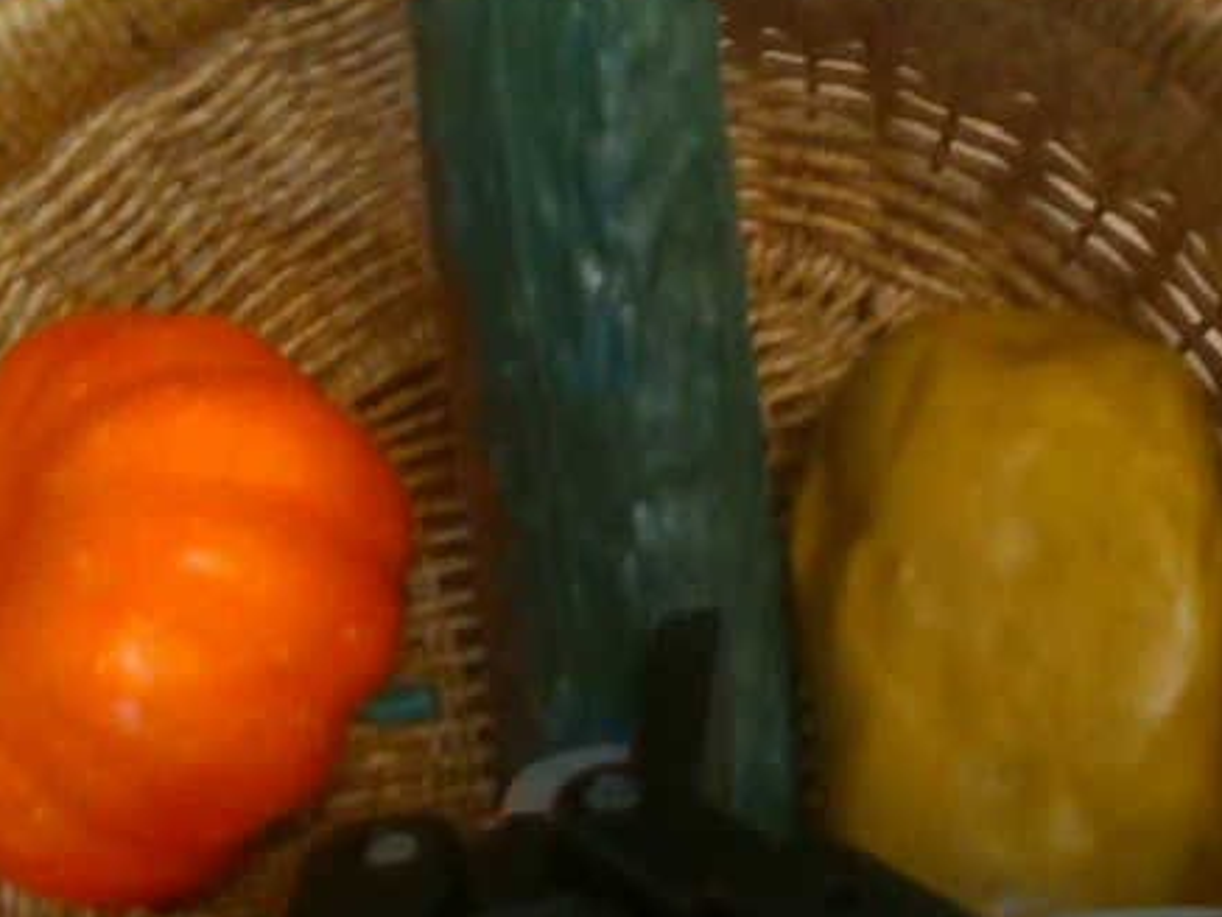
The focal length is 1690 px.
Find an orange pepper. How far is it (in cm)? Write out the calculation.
Pixel: (121, 585)
Edges: (149, 314), (149, 904)
Size in the image = 904 − 314 = 590 px
Actual size ≈ 7.8 cm
Distance = focal length × actual size ÷ size in the image = 1690 × 7.8 ÷ 590 = 22.3 cm
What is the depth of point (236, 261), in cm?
27.1
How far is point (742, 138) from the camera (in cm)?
26.5
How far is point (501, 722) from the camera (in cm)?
21.2
